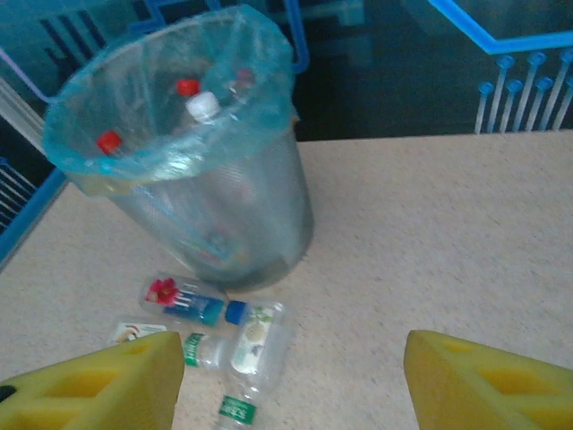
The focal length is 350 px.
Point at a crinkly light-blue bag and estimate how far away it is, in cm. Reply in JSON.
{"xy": [242, 62], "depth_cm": 40.0}
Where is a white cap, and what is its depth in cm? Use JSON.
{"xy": [203, 106], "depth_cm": 36.8}
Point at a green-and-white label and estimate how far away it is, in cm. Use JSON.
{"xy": [254, 331], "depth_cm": 40.5}
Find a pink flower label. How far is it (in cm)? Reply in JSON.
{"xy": [166, 291], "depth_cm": 47.5}
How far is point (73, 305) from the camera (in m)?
0.577
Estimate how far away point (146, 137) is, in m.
0.466
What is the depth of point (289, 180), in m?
0.414
